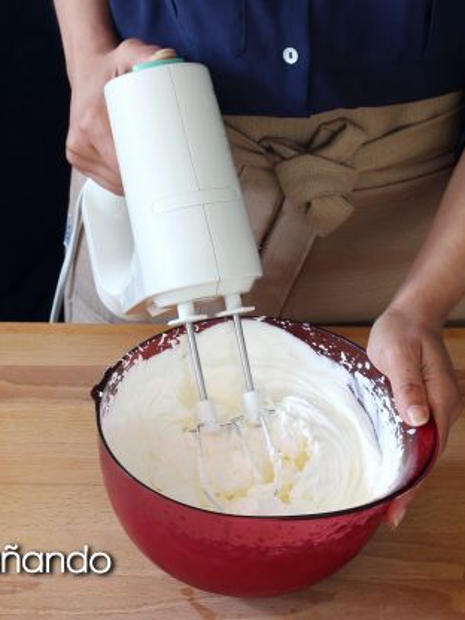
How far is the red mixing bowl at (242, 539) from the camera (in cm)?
82.5
